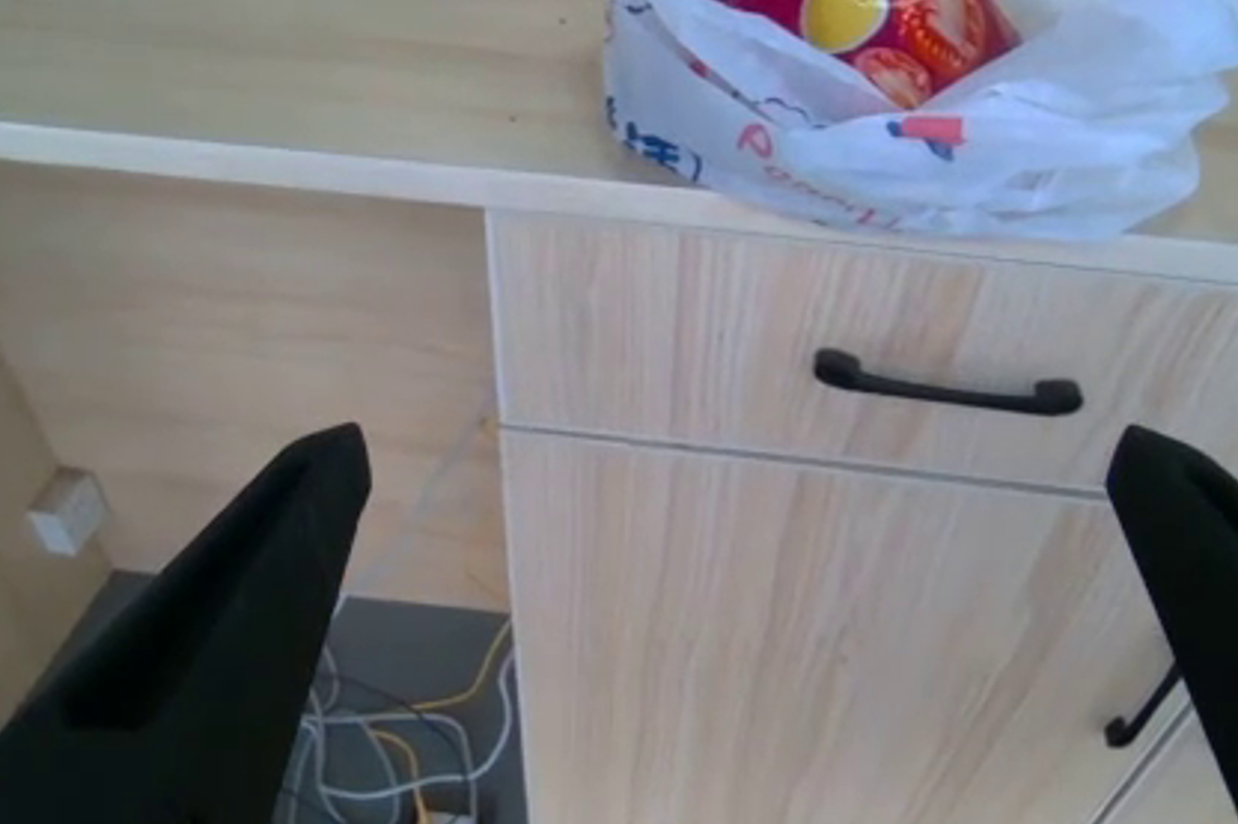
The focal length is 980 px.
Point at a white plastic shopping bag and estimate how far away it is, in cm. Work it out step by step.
Position in the image: (1043, 153)
Edges: (608, 89), (1224, 89)
Apparent size = 1224 - 608 = 616 px
True size ≈ 25.3 cm
Depth = focal length · true size / apparent size = 980 · 25.3 / 616 = 40.2 cm
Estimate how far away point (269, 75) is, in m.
0.49
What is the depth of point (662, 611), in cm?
63.6
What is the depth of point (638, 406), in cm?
51.9
